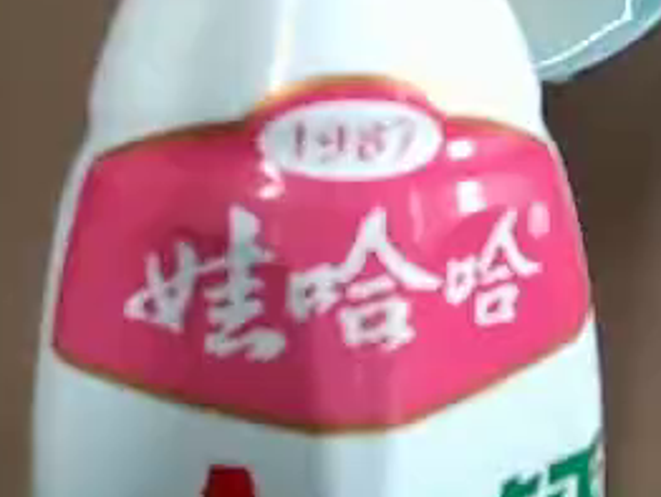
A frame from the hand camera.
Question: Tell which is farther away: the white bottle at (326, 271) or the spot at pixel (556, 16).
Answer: spot at pixel (556, 16)

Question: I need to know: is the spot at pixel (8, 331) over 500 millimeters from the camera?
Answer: no

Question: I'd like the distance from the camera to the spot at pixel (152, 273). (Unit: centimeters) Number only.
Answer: 8.8

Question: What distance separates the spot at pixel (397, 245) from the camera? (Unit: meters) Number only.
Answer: 0.084

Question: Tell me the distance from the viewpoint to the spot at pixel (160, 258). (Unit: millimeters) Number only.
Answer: 87

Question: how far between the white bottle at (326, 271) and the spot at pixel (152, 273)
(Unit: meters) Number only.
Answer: 0.016

